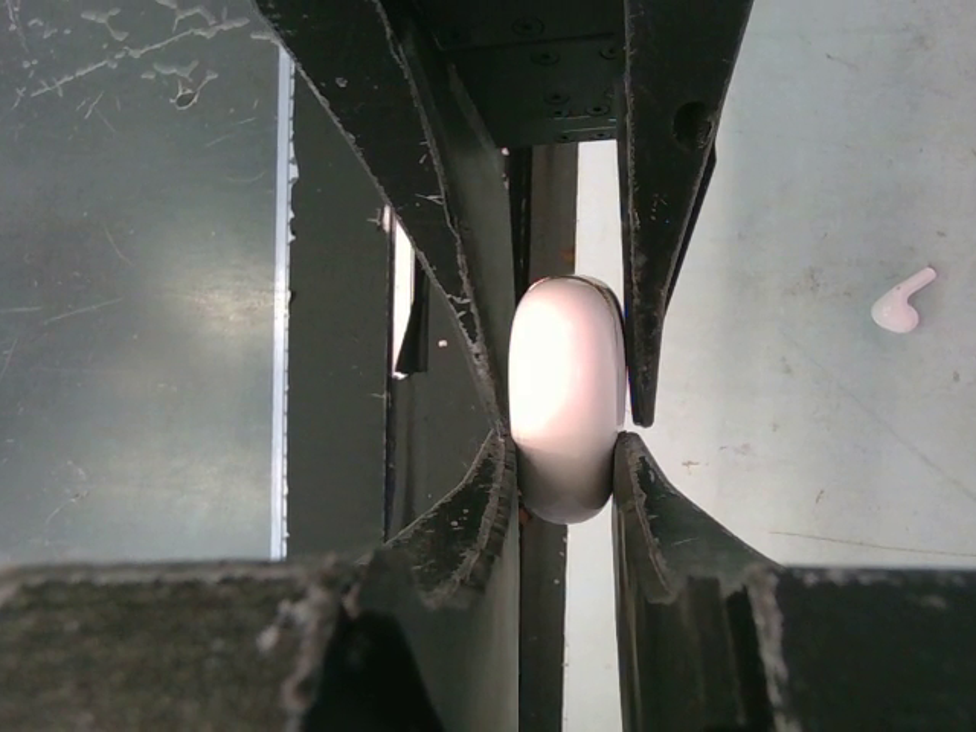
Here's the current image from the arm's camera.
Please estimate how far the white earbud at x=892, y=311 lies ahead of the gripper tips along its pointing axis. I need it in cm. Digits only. 10.8
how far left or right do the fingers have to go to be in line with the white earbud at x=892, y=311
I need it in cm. right by 13.3
